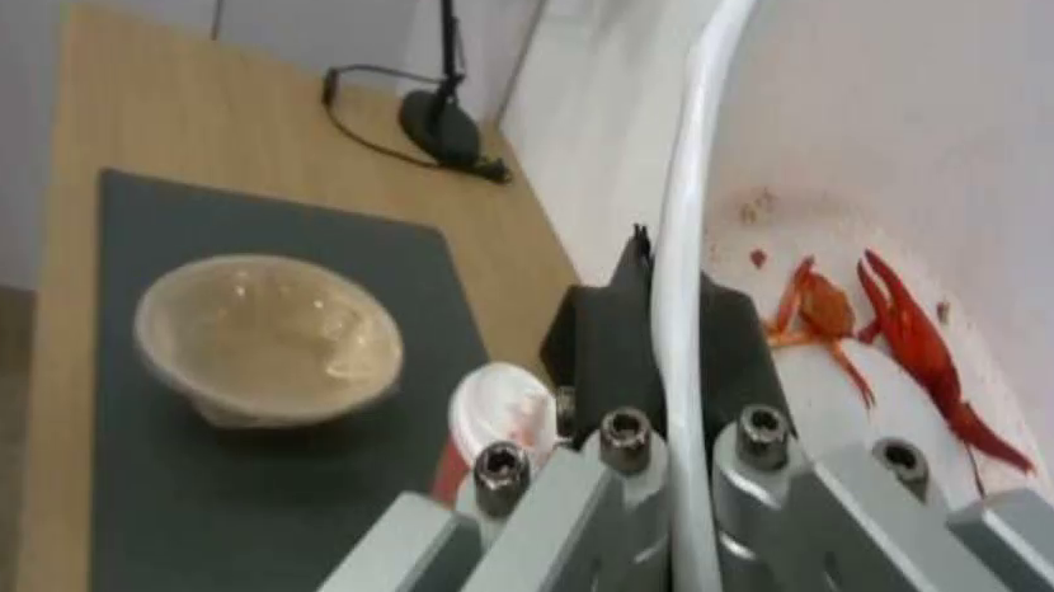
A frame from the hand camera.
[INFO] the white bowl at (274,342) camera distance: 59 cm
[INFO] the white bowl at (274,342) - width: 15 cm
